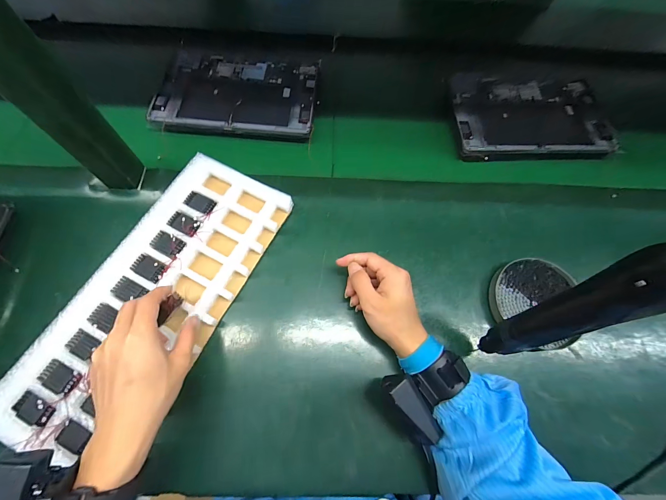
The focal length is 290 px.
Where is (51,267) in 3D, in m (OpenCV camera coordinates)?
(-0.407, 0.025, 0.419)

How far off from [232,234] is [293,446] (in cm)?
25.4

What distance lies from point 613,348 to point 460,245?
21.9 cm

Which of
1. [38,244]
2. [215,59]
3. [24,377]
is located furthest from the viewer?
[215,59]

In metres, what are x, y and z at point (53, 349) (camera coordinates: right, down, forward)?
(-0.308, 0.110, 0.319)

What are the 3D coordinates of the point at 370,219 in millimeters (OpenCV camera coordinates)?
(55, -44, 416)

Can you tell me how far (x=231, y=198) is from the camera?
15.65 inches

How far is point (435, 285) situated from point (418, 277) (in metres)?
0.024

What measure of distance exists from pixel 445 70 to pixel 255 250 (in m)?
0.577

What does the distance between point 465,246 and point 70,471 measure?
466 millimetres

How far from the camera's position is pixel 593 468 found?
1.053 ft

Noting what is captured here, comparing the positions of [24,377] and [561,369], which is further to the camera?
[561,369]

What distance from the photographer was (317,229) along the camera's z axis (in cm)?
40.6

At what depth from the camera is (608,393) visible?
34.7 cm

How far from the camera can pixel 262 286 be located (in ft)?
1.240

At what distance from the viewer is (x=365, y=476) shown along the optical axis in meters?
0.305

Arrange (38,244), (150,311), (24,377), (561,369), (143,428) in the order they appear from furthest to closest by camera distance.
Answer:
(38,244)
(561,369)
(24,377)
(150,311)
(143,428)

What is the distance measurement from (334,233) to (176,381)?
0.248 meters

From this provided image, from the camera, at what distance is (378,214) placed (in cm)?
41.9

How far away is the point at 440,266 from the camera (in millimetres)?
398

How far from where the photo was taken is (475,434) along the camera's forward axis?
0.268 metres

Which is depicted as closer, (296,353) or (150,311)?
(150,311)

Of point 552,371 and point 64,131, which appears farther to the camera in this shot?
point 552,371
